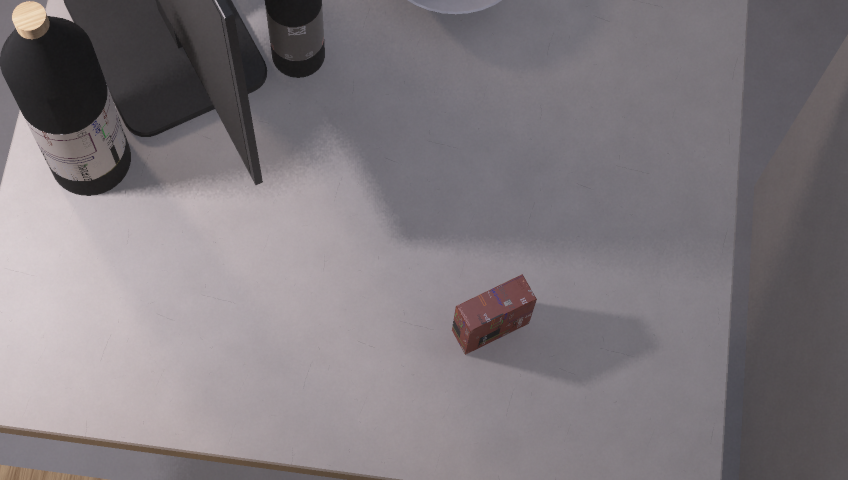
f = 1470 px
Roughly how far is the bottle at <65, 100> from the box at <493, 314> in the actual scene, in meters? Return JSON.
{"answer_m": 0.46}
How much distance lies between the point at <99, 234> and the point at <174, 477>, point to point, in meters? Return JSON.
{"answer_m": 0.73}
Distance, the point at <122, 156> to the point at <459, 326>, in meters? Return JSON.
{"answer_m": 0.40}
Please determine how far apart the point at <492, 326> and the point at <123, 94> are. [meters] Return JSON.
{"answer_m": 0.49}
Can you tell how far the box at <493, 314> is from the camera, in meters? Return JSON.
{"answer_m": 1.47}
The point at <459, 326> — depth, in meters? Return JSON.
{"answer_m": 1.50}
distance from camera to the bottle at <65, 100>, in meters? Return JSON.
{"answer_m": 1.39}
